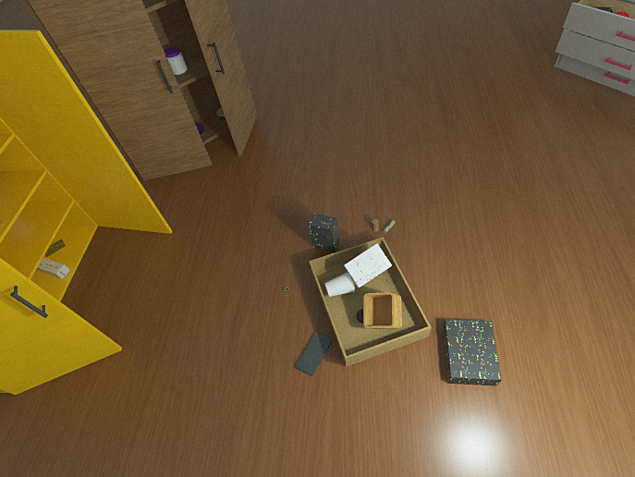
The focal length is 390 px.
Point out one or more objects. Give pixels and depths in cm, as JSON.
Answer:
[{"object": "phone", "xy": [313, 353], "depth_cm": 132.2}, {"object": "box", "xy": [324, 232], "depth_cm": 148.6}, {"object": "cup", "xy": [339, 285], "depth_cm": 140.1}]

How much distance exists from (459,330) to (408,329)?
0.173 metres

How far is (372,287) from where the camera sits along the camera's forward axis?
1.457 metres

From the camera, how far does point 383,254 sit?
1379 millimetres

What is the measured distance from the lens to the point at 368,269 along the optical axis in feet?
4.508

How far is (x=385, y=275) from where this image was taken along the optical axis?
4.861ft

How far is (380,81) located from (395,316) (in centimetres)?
152.5

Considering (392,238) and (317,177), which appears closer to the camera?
(392,238)

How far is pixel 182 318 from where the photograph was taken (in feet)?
4.819

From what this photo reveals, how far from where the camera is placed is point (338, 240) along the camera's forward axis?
1.591 metres

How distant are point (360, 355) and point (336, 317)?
0.188m

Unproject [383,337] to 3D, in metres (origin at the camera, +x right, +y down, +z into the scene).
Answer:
(0.228, 0.342, 1.333)

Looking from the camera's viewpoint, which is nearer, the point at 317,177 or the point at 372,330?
the point at 372,330

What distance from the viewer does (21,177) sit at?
1.508 m

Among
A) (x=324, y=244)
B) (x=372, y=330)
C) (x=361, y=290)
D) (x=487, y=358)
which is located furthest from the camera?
(x=324, y=244)

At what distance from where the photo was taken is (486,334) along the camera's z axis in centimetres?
124.0

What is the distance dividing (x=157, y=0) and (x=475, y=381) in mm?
1816

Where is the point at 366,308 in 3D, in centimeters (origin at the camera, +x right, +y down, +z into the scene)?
(16.9, 23.8, 132.4)
